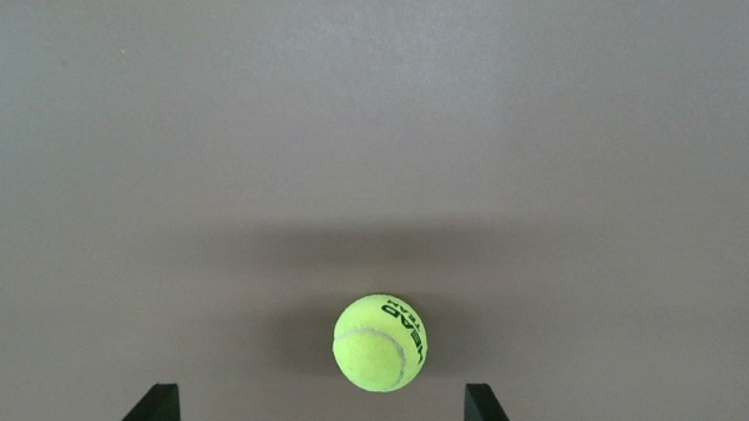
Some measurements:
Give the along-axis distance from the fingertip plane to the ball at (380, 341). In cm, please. 15.1 centimetres
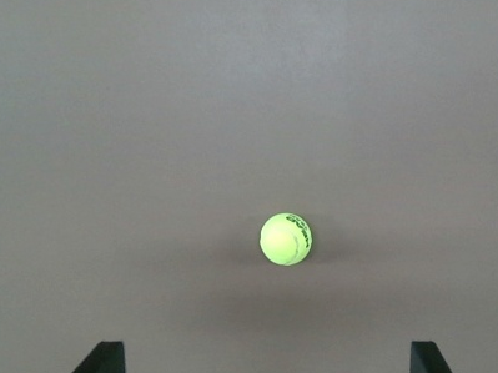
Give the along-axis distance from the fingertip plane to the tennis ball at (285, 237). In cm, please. 43.3 centimetres
